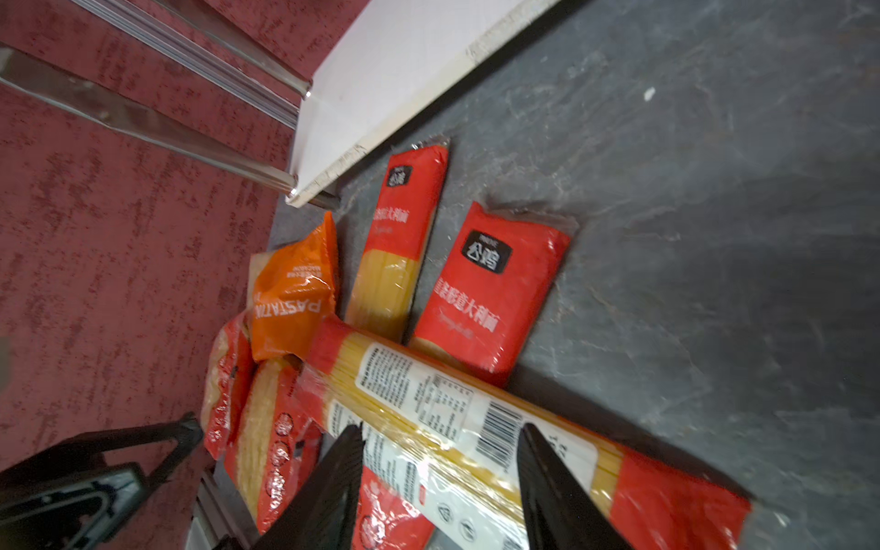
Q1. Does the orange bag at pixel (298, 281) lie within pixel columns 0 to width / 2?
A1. yes

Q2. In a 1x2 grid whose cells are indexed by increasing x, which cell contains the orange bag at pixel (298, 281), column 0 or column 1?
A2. column 0

